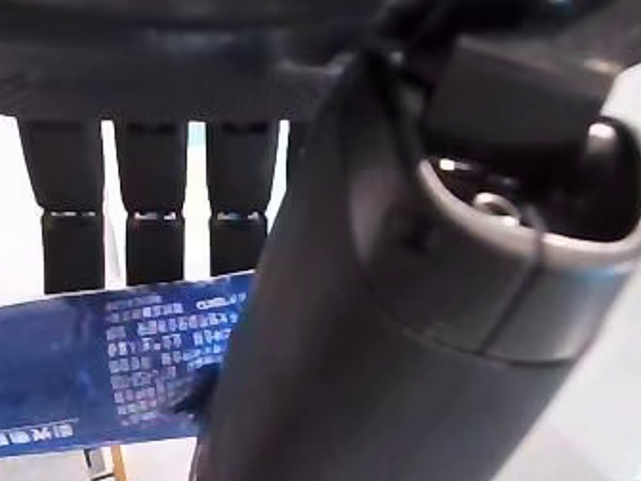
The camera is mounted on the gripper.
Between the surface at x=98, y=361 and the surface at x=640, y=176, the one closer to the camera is the surface at x=640, y=176.
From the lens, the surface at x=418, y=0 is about 0.048 meters away.
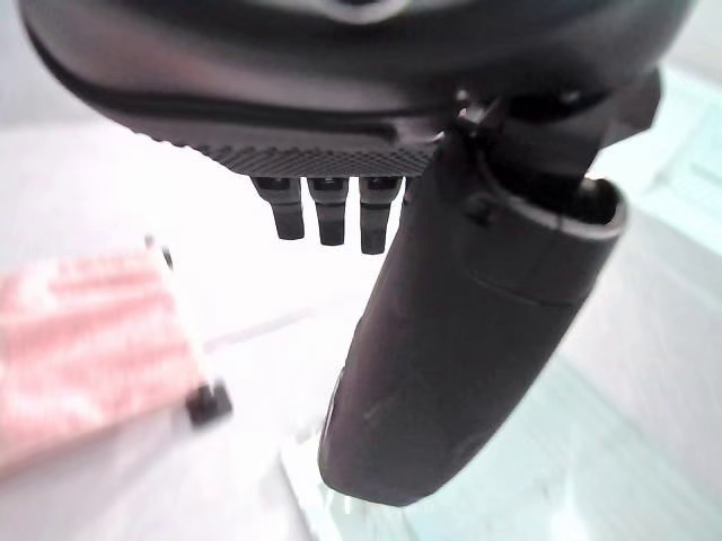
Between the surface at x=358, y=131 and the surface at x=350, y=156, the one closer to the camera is the surface at x=358, y=131.
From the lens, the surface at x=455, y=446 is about 0.072 meters away.
